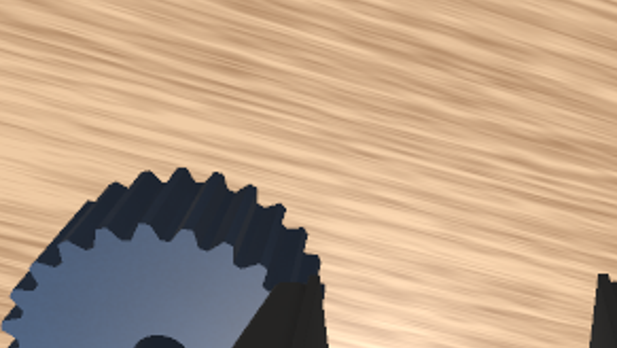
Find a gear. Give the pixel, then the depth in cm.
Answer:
(140, 296), 13.6 cm

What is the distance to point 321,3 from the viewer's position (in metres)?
0.14

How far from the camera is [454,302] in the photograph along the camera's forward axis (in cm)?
15.8

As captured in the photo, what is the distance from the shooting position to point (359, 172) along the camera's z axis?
0.15m

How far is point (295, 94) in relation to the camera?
0.14 metres

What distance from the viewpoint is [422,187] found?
5.84 inches

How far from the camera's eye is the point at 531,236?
150 millimetres
